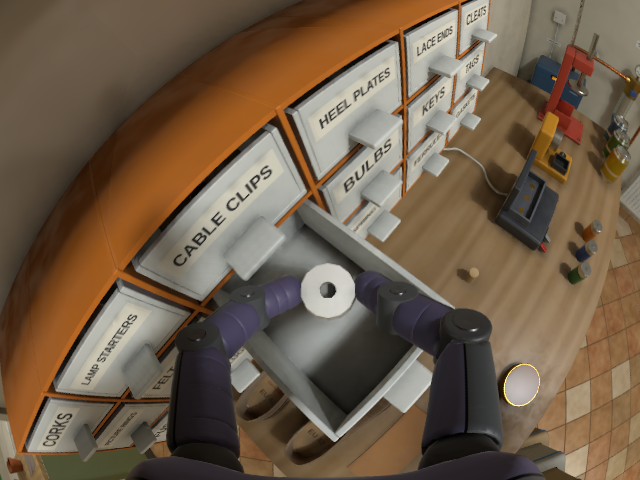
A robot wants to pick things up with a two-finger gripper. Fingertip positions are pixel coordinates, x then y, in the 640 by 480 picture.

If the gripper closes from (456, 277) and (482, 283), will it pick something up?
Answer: Yes

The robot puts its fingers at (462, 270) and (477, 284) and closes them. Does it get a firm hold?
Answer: Yes

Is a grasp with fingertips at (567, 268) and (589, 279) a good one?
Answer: Yes

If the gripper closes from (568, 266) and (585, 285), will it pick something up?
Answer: Yes

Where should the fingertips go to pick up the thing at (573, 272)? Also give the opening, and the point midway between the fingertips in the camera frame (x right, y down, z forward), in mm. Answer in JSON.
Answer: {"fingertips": [[573, 262], [583, 284]], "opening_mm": 54, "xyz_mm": [555, 72, 389]}

